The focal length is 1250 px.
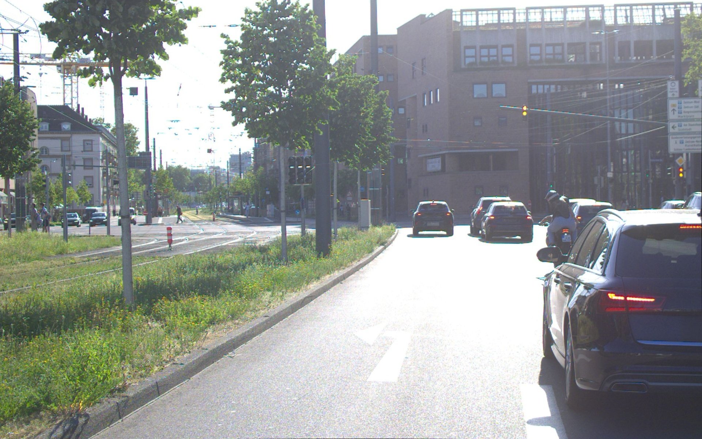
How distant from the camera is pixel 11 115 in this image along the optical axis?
47.7m

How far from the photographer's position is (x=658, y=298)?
7785 mm

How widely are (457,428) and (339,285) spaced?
12.4 metres

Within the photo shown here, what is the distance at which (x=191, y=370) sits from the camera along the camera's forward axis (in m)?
10.3

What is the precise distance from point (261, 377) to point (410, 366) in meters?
1.52

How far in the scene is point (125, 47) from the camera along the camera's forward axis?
13.2 metres

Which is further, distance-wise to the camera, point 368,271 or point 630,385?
point 368,271

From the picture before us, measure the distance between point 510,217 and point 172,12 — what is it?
33.1 metres

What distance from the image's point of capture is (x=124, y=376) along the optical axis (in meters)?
8.89

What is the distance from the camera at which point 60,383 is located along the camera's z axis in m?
9.62

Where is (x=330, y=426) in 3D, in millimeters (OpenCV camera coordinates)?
(-126, 1443, 8605)

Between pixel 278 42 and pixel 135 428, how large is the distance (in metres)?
17.1

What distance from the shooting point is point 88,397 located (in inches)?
336

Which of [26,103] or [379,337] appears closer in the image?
[379,337]

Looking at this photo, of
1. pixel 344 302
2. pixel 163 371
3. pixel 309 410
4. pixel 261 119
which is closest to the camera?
pixel 309 410

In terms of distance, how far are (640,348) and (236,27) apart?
22632 millimetres

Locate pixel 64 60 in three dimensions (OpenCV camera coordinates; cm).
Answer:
(-310, -168, 1364)

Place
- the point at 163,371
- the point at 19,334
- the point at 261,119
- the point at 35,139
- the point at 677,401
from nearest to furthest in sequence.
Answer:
1. the point at 677,401
2. the point at 163,371
3. the point at 19,334
4. the point at 261,119
5. the point at 35,139

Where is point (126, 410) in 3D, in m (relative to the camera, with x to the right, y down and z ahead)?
(-1.50, 1.31, 8.44)

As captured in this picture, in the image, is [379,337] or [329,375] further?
[379,337]

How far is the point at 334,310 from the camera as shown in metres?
17.5

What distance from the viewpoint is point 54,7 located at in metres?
13.2

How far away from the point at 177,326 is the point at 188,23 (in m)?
3.33
